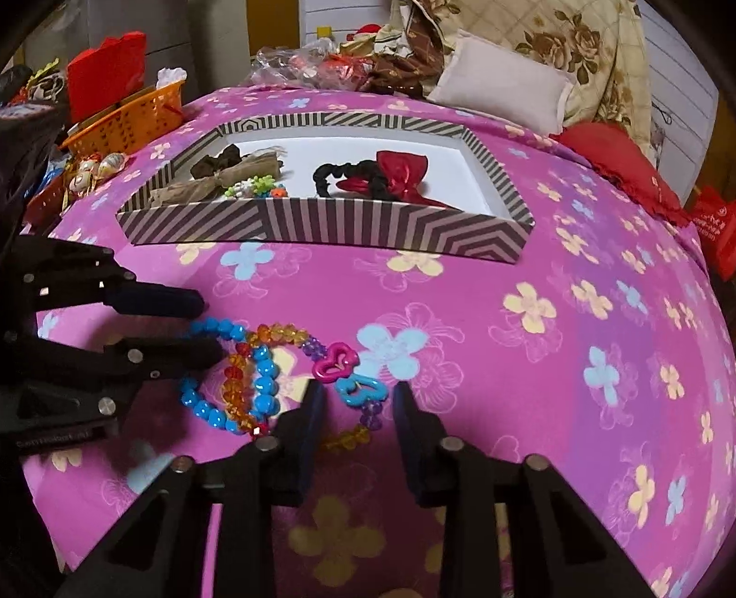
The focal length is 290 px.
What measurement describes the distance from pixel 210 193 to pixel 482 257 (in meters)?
0.236

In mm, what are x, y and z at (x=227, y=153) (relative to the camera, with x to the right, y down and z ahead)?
(-132, -143, 226)

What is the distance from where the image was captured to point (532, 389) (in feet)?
0.425

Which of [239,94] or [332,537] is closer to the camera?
[332,537]

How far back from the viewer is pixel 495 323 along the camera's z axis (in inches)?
6.15

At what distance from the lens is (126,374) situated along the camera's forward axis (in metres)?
0.077

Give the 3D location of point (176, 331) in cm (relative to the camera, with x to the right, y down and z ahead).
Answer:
(-11.3, 1.8, 14.1)

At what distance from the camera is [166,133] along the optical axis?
0.457m

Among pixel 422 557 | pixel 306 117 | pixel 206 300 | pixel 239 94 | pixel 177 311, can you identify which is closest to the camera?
pixel 422 557

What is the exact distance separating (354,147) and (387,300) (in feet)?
0.755

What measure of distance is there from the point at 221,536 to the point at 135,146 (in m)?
0.717

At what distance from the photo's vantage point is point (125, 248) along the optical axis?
192mm

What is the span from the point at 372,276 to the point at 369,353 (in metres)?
0.053

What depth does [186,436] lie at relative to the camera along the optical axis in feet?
0.342

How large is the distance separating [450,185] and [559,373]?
0.197m

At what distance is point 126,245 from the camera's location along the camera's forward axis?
19.6cm

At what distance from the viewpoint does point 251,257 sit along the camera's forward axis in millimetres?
182

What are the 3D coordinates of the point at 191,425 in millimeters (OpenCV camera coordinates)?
(-85, 60, 108)

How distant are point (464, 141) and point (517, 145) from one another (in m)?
0.188

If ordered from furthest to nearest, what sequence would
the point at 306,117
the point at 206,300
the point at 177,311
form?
the point at 306,117 > the point at 206,300 > the point at 177,311

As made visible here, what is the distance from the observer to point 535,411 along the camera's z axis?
0.398ft

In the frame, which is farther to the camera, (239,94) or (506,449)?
(239,94)

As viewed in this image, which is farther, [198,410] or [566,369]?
[566,369]
